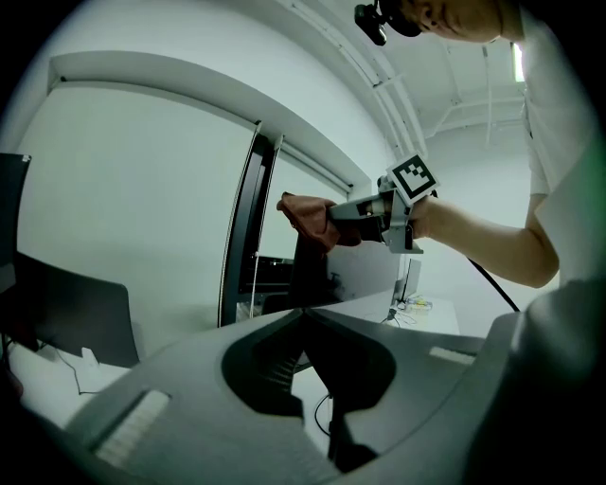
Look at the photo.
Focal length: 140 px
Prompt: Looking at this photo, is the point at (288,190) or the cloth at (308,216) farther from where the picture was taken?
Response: point at (288,190)

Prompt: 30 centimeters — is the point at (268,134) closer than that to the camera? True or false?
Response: False

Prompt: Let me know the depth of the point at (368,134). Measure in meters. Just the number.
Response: 1.117

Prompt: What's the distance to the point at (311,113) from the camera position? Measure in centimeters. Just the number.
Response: 60.9

